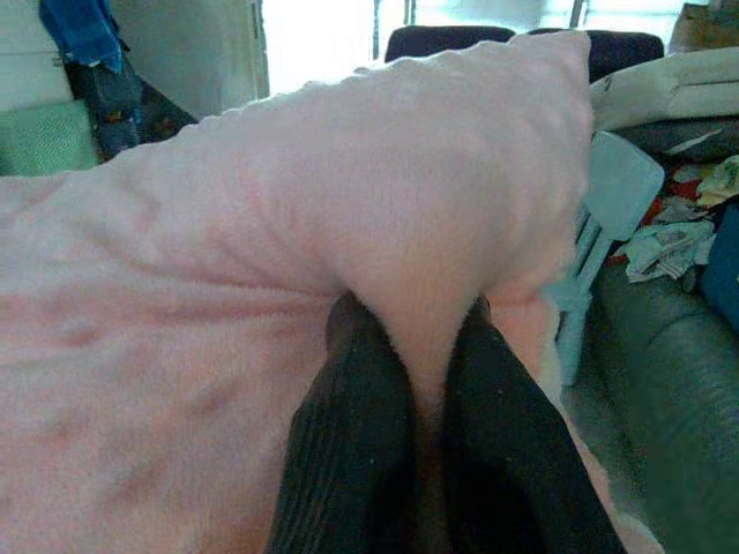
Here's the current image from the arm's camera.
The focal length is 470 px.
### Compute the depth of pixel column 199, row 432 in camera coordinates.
8.9 cm

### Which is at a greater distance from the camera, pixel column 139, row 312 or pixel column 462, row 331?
Pixel column 139, row 312

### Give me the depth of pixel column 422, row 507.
6.8 cm

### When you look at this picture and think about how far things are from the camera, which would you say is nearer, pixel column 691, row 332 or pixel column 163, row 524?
Pixel column 163, row 524

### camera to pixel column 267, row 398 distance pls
9.4 cm

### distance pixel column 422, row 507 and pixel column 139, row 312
8.2 cm

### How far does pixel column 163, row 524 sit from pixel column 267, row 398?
2.7 cm

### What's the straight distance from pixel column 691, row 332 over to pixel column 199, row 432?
95.2 cm

